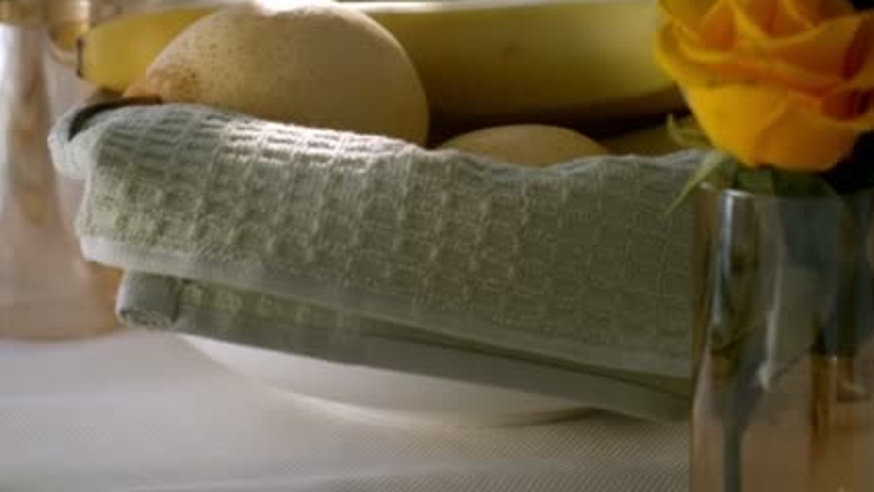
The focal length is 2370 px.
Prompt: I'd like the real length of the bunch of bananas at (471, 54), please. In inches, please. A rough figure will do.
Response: 8

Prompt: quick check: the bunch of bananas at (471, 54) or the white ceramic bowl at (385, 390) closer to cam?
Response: white ceramic bowl

